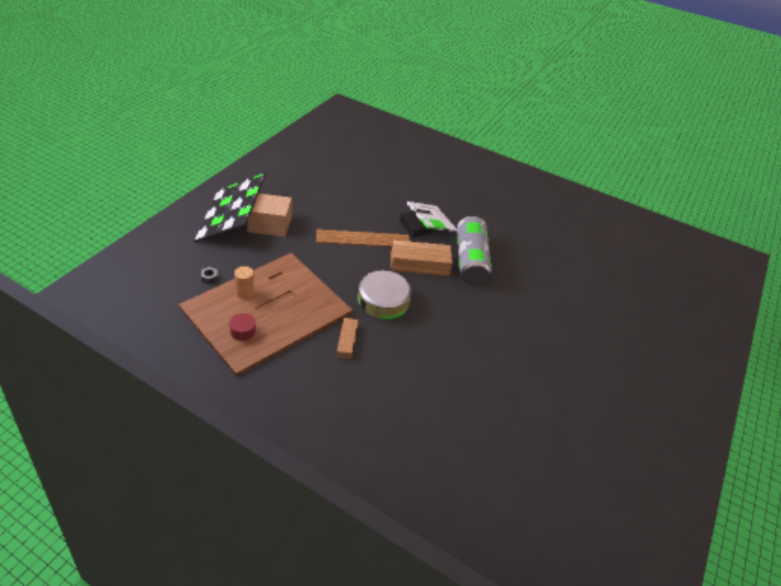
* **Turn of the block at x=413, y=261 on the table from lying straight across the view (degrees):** 1°
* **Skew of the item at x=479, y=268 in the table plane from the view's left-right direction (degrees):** 88°
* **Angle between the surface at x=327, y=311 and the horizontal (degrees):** 1°
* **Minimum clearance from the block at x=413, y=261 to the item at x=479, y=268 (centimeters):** 1.4 centimeters
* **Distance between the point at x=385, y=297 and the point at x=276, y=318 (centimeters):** 17.5 centimeters
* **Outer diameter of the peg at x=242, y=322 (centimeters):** 3.9 centimeters
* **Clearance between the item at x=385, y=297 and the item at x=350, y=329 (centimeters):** 2.8 centimeters
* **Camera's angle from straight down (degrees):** 46°
